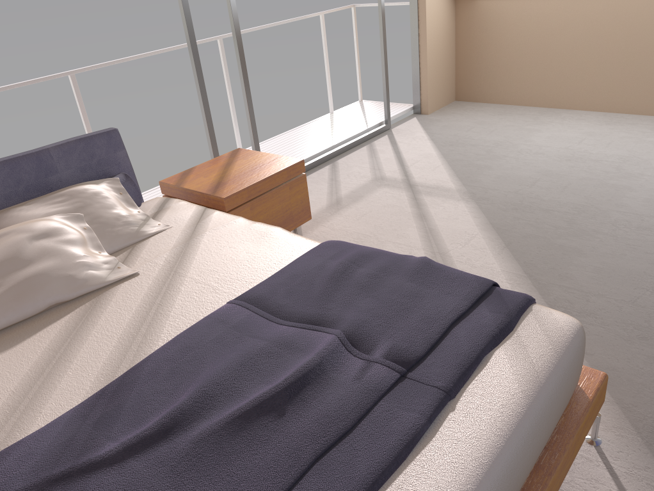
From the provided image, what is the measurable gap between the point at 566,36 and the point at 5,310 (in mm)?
5163

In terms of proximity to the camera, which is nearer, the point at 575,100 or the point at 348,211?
the point at 348,211

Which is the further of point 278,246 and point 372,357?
point 278,246

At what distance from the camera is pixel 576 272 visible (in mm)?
2973

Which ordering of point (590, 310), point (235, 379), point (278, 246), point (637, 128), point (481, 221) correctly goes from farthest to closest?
1. point (637, 128)
2. point (481, 221)
3. point (590, 310)
4. point (278, 246)
5. point (235, 379)

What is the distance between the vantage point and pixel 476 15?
5712 mm

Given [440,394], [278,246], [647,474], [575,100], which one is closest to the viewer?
[440,394]

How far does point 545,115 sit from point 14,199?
465cm

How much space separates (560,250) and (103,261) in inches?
94.0

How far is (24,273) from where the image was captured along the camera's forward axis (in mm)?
2074

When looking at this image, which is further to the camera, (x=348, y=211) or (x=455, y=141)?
(x=455, y=141)

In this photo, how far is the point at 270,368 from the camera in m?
1.61

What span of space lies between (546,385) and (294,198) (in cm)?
206

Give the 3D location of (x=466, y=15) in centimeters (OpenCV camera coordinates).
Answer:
(142, -234, 578)

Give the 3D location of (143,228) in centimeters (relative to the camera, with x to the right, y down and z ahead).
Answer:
(-84, -8, 258)

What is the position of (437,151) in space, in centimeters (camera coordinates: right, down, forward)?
(95, -81, 486)

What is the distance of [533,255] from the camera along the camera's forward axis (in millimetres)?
3168

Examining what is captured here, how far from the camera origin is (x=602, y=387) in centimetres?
183

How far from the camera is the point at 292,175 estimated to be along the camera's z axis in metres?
3.26

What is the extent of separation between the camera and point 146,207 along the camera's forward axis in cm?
288

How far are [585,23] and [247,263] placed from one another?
442 cm

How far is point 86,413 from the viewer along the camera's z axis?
5.07ft

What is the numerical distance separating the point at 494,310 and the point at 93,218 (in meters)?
1.73
